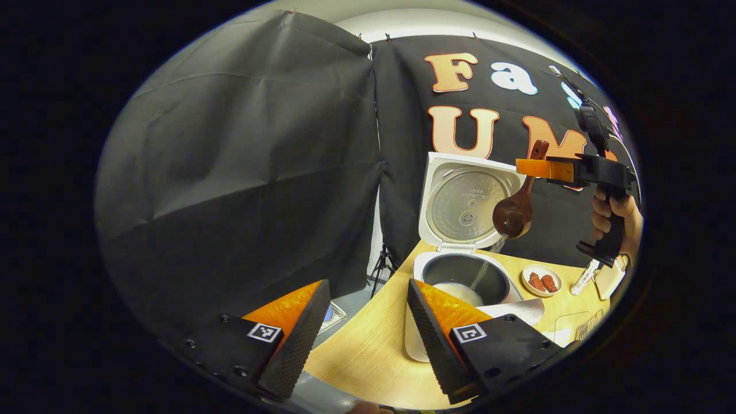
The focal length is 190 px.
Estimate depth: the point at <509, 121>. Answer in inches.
The depth is 20.4 inches.

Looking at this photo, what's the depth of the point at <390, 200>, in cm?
Around 106.7 centimeters.

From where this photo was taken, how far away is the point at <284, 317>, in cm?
I'd estimate 8.4 centimeters.

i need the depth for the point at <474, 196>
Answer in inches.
Roughly 13.8 inches from the viewpoint.

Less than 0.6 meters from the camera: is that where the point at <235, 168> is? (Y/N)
Y

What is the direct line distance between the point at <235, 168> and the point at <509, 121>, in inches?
It comes to 39.1 inches.

